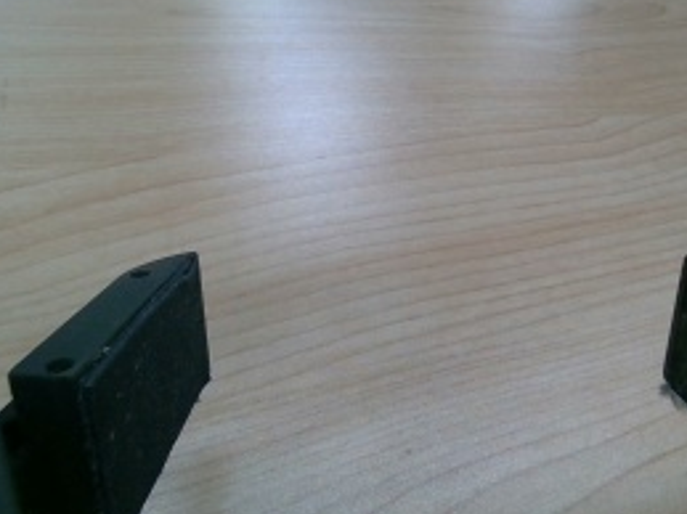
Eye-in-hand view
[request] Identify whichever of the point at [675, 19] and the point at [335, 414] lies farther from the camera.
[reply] The point at [675, 19]
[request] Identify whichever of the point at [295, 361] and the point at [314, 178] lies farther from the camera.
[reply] The point at [314, 178]
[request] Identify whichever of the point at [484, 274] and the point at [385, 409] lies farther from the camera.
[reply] The point at [484, 274]
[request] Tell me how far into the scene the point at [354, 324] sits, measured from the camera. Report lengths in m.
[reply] 0.14 meters
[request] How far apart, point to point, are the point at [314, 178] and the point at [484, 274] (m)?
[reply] 0.06 meters
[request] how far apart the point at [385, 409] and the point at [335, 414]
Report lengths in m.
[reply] 0.01 meters
